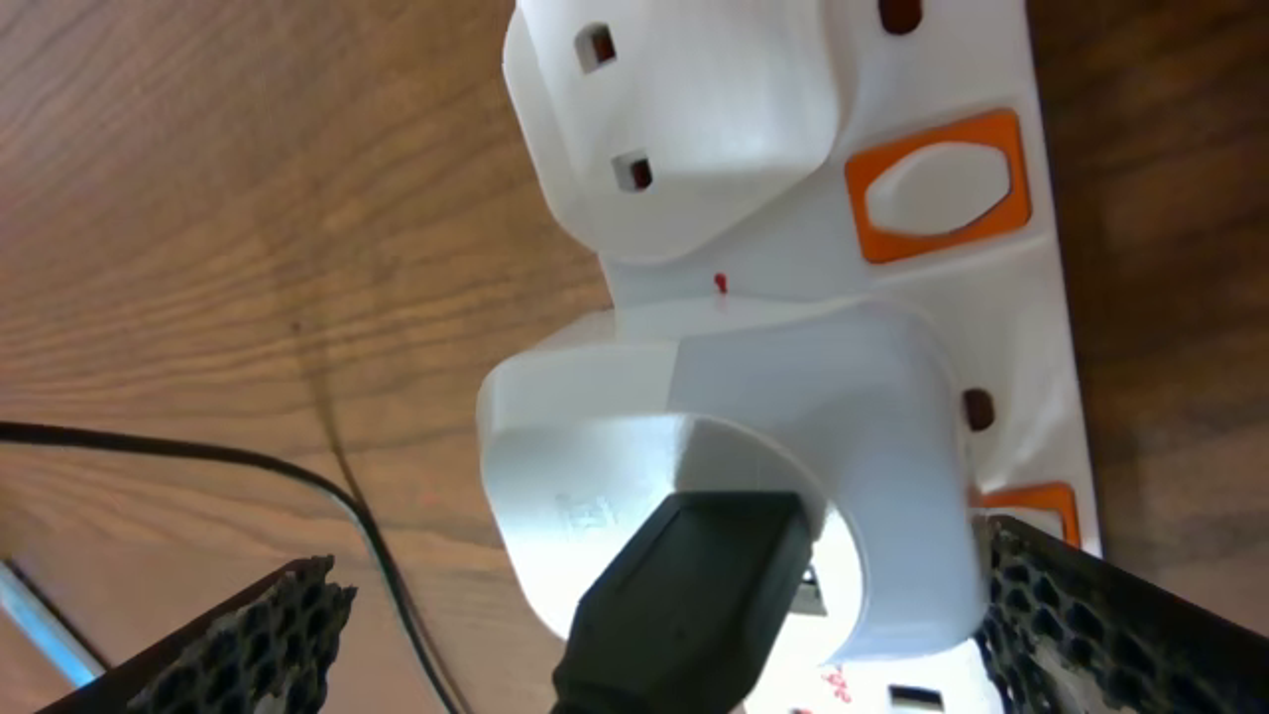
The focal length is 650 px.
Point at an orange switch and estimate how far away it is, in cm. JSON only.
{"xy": [942, 189], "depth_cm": 8.3}
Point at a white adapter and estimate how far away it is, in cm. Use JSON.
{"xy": [754, 457], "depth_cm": 6.9}
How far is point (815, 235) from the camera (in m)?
0.090
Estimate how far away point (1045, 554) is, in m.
0.078
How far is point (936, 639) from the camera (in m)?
0.072
